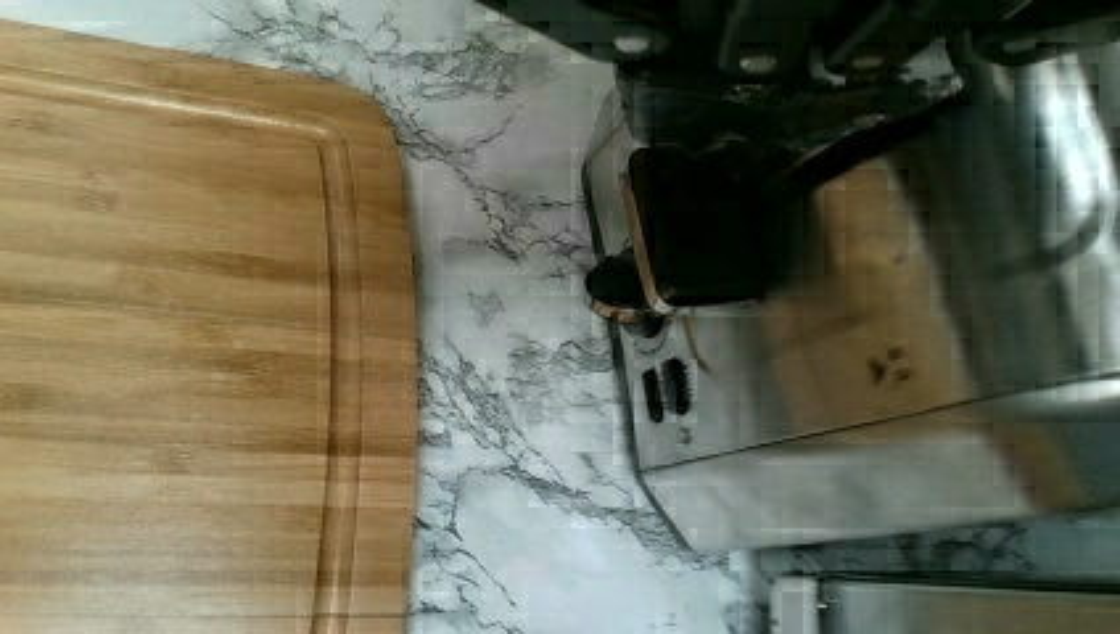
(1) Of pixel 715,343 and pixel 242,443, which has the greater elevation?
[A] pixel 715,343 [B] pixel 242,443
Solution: [A] pixel 715,343
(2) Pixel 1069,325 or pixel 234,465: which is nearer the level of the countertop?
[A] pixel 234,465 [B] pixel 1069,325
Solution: [A] pixel 234,465
